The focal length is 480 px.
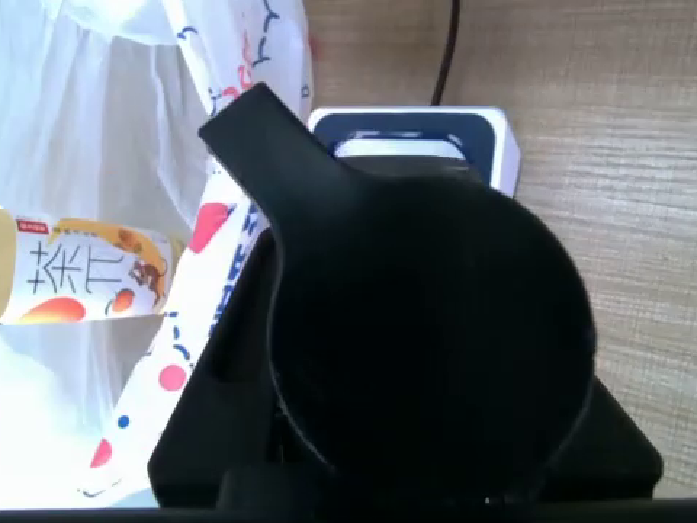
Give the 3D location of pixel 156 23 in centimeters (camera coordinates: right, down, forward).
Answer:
(-12.9, -15.9, 31.1)

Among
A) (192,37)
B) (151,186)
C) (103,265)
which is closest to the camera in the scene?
(192,37)

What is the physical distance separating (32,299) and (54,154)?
12.2cm

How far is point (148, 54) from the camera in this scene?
33.1 cm

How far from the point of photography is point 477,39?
0.917 ft

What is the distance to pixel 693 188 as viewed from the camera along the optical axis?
0.756 feet

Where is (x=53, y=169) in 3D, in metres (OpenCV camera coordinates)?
(-0.197, -0.062, 0.307)

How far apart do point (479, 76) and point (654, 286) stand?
0.144m

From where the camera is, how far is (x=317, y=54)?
32.0 centimetres

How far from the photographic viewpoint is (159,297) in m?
0.310

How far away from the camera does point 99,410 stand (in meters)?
0.323

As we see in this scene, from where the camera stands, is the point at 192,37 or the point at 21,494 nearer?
the point at 192,37

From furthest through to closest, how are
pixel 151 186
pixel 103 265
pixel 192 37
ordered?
pixel 151 186 → pixel 103 265 → pixel 192 37

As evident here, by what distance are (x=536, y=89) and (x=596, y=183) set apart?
0.062 metres

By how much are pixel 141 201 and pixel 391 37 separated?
0.203 metres

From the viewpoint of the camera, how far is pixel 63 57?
30.6cm

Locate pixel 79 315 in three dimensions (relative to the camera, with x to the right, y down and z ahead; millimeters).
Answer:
(-154, 31, 264)

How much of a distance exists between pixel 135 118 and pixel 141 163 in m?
0.034

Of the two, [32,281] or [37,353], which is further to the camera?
[37,353]

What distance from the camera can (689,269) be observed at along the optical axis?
0.743 feet

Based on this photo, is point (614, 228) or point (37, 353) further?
point (37, 353)

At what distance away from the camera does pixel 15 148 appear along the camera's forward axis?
0.290m
